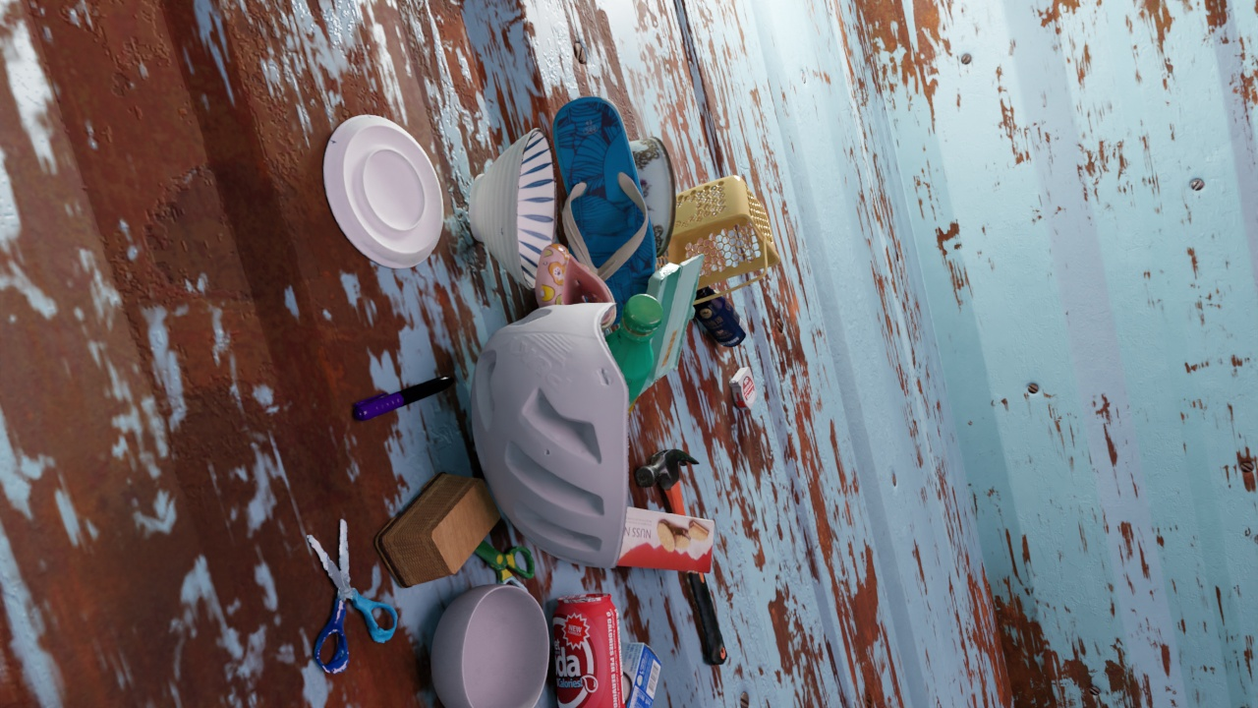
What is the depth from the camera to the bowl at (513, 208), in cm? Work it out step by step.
Edges: (533, 128), (532, 289)
Physical size parallel to the image plane ~ 17.9 cm
Size in the image = sqrt((533 - 532)**2 + (289 - 128)**2) = 161 px
Focal length ~ 900 px
Depth = focal length * physical size / size in the image = 900 * 17.9 / 161 = 100.1 cm
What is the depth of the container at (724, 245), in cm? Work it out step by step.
Edges: (660, 259), (767, 216)
Physical size parallel to the image plane ~ 16.7 cm
Size in the image = sqrt((767 - 660)**2 + (259 - 216)**2) = 115 px
Depth = focal length * physical size / size in the image = 900 * 16.7 / 115 = 130.7 cm
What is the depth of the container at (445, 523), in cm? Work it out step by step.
Edges: (485, 482), (393, 576)
Physical size parallel to the image plane ~ 12.5 cm
Size in the image = sqrt((485 - 393)**2 + (576 - 482)**2) = 132 px
Depth = focal length * physical size / size in the image = 900 * 12.5 / 132 = 85.2 cm
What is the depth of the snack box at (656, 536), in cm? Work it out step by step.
Edges: (621, 536), (713, 546)
Physical size parallel to the image plane ~ 11.7 cm
Size in the image = sqrt((713 - 621)**2 + (546 - 536)**2) = 93 px
Depth = focal length * physical size / size in the image = 900 * 11.7 / 93 = 113.2 cm
